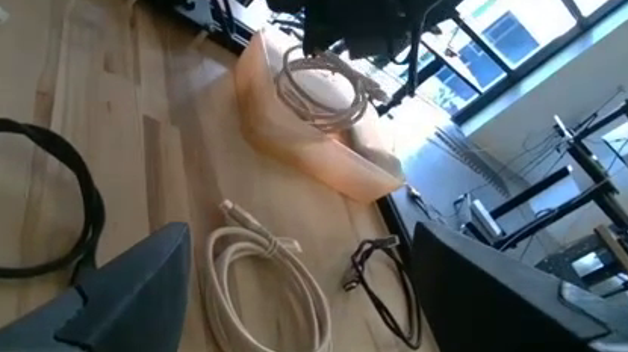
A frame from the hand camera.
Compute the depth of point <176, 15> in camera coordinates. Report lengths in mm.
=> I'd estimate 632 millimetres.
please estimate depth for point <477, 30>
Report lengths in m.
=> About 4.724 metres from the camera.
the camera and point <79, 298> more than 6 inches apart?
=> nope
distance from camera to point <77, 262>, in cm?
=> Somewhere near 32.0 centimetres.
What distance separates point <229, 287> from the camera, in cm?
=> Somewhere near 42.3 centimetres.
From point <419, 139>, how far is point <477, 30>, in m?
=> Just about 1.249 metres.
